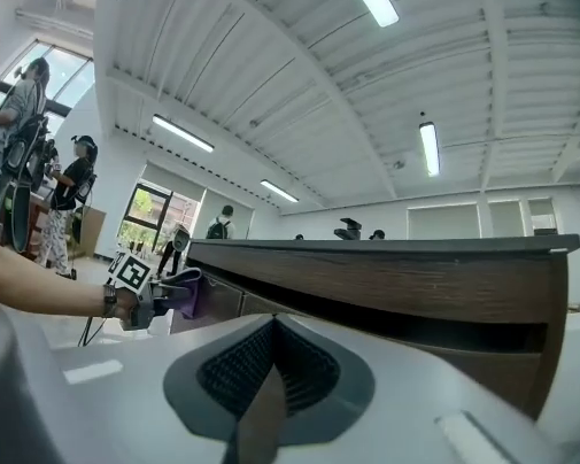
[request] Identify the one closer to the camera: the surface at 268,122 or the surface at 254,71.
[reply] The surface at 254,71
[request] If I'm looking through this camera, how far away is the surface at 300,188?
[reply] 4.23 meters
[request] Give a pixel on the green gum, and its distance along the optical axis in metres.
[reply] Can't see any green gum
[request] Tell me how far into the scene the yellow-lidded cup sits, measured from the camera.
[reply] No yellow-lidded cup in this image
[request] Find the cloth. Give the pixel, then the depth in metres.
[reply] 192,292, 0.38 meters
